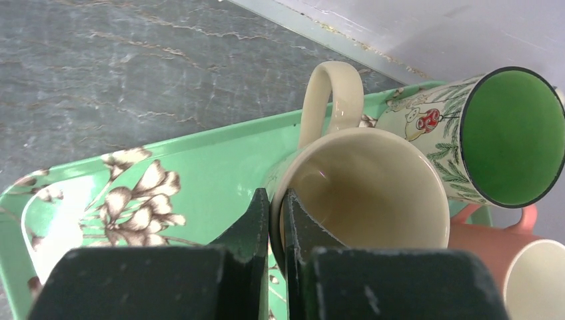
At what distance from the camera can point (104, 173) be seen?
241 mm

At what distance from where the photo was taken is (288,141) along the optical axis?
27.9cm

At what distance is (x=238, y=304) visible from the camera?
1.67 inches

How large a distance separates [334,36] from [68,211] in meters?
0.293

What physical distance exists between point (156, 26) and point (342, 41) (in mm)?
181

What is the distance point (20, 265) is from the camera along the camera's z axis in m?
0.223

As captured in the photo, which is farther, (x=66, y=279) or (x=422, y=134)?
(x=422, y=134)

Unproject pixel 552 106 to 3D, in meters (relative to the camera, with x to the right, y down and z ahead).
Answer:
(0.207, -0.042, 0.218)

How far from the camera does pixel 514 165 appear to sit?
241 mm

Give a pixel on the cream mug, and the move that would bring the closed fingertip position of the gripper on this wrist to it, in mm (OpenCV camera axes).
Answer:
[373,193], offset (58, 3, 29)

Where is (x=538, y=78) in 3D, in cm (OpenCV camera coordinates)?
(19.0, -6.1, 21.0)

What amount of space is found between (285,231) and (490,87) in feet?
0.761

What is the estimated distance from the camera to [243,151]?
0.881 feet

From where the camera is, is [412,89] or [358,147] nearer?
[358,147]

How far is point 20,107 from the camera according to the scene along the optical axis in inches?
9.07

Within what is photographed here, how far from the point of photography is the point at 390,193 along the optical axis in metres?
0.167

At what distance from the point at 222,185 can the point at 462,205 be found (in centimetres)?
26.4

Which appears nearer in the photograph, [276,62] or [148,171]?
[148,171]
